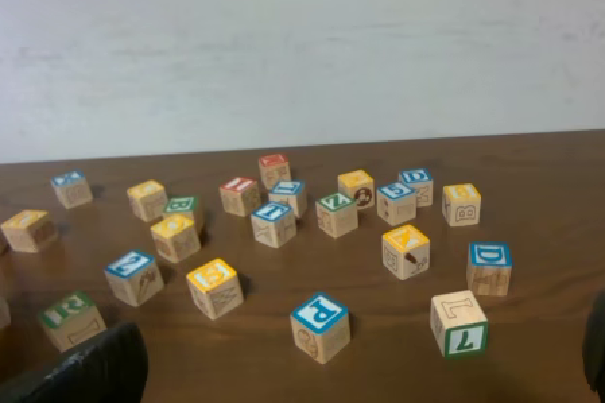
[request] In the camera image, which side of the gripper is the block located at (320, 317) on: left or right?
[reply] Left.
[request] In the wrist camera image, does the block located at (320, 317) need to be moved right or left to be at the cube located at (457, 318)?
[reply] Right.
